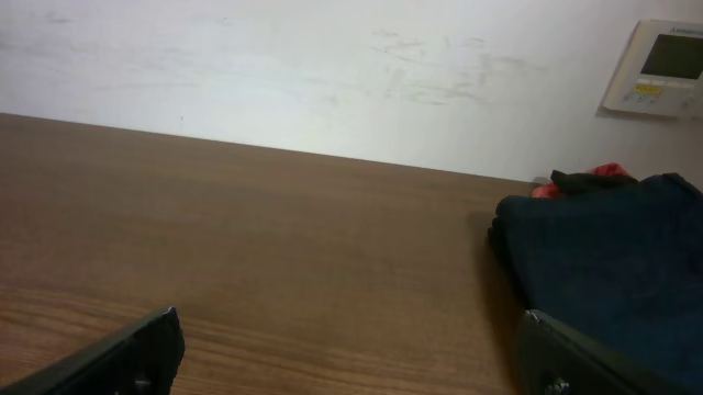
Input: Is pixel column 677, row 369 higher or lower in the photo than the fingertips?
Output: lower
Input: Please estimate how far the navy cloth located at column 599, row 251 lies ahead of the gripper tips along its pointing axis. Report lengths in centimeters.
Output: 23.7 centimeters
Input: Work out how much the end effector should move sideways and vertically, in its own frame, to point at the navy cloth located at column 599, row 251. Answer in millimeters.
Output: 256 millimeters right, 132 millimeters down
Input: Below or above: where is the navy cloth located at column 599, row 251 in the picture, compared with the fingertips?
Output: above
